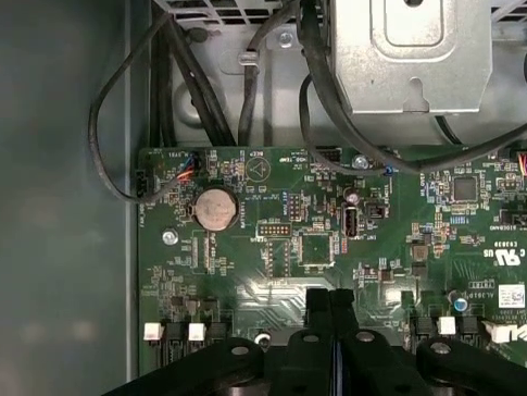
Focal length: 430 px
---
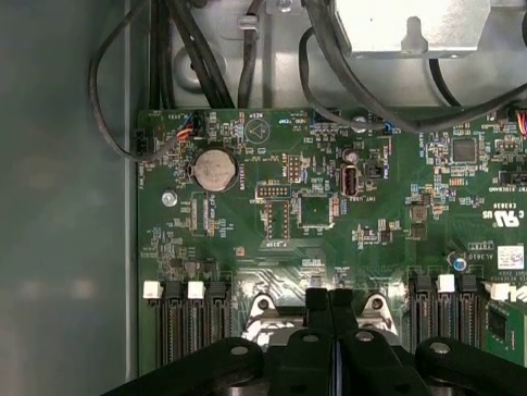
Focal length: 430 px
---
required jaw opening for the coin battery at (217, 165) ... 0.9 inches.
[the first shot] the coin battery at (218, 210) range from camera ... 8.2 inches.
